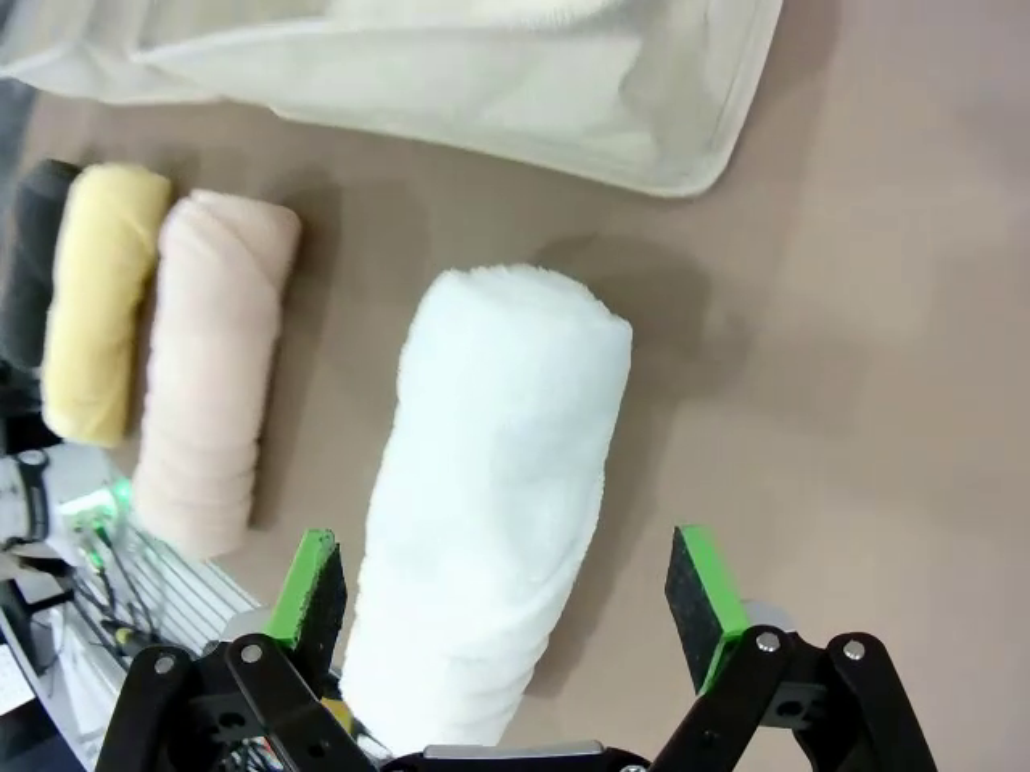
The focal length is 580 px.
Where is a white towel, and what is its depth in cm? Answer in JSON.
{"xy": [512, 373], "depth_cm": 18.3}
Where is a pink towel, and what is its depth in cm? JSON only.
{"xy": [227, 245], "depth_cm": 25.9}
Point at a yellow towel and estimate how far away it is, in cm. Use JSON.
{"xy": [116, 208], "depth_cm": 31.6}
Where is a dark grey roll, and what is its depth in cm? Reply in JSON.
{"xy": [41, 197], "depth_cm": 39.3}
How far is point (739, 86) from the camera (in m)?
0.20
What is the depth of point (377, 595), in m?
0.21
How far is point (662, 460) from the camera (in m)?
0.24
